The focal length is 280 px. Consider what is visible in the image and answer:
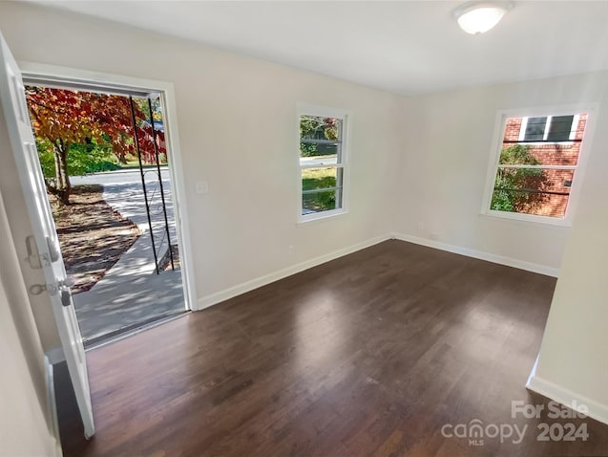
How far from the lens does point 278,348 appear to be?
90.5 inches

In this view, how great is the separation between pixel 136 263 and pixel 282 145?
282 cm

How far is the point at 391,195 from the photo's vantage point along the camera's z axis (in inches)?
198

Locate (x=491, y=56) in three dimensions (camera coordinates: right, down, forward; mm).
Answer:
(1770, -1622, 2651)

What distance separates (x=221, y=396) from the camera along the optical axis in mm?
1855

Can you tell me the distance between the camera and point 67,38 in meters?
1.87

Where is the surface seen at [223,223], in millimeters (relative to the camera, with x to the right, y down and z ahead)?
(-829, -56, 2902)

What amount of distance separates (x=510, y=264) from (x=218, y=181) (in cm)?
411

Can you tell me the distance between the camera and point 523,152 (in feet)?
12.4

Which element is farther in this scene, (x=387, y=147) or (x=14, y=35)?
(x=387, y=147)

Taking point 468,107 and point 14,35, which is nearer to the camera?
point 14,35

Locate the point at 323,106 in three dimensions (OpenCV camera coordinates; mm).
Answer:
(238, -1519, 3497)

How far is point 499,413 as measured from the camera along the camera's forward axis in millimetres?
1742

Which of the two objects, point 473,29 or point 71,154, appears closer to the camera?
point 473,29

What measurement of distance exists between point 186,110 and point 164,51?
0.45m

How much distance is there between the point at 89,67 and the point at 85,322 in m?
2.20

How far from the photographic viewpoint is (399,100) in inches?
181

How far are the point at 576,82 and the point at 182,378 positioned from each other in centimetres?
499

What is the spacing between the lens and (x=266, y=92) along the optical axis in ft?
9.62

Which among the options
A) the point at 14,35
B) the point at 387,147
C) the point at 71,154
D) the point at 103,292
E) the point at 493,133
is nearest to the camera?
the point at 14,35

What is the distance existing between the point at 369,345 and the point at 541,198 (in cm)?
328

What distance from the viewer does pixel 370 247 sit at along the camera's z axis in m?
4.78

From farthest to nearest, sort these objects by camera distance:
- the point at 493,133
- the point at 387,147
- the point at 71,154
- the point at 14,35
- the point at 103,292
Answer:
1. the point at 71,154
2. the point at 387,147
3. the point at 493,133
4. the point at 103,292
5. the point at 14,35
